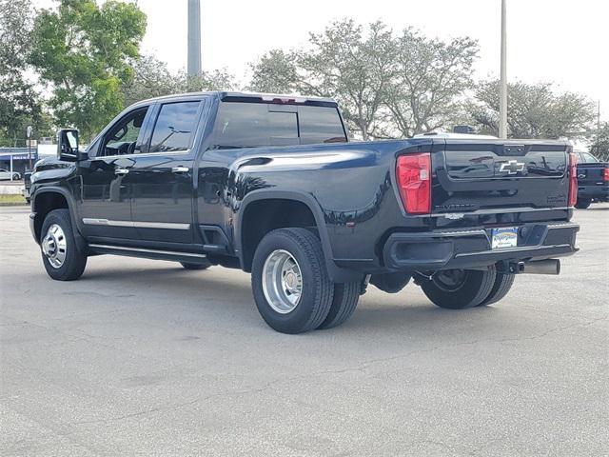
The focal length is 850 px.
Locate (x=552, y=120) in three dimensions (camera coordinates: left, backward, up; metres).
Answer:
(-13.05, -44.91, 5.69)

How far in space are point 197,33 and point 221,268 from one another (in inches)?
1798

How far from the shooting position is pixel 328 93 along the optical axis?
145 feet

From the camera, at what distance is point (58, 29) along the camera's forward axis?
3975 cm

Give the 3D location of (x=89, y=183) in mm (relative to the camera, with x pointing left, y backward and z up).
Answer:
(2321, -9227, 489)

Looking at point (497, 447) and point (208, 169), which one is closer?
point (497, 447)

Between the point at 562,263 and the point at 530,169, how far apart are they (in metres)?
4.84

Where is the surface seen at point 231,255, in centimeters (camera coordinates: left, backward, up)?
(64, -754, -24)

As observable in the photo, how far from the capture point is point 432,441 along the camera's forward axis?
13.6ft

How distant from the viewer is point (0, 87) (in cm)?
4169

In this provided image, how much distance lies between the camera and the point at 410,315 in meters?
7.54

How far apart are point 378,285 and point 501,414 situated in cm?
235

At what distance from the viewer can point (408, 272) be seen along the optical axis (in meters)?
6.46

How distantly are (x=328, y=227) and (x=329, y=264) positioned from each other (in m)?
0.28

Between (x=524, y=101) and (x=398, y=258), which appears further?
(x=524, y=101)

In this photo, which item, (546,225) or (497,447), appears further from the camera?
(546,225)

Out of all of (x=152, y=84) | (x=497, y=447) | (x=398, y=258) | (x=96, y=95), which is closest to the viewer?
(x=497, y=447)

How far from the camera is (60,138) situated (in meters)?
9.48

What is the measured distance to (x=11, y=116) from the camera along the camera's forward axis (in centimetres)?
4231

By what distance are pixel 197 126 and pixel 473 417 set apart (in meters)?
4.42

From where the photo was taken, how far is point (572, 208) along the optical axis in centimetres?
696

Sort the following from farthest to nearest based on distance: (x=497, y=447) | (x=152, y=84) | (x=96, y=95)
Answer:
(x=152, y=84) → (x=96, y=95) → (x=497, y=447)

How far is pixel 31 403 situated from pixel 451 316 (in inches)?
151
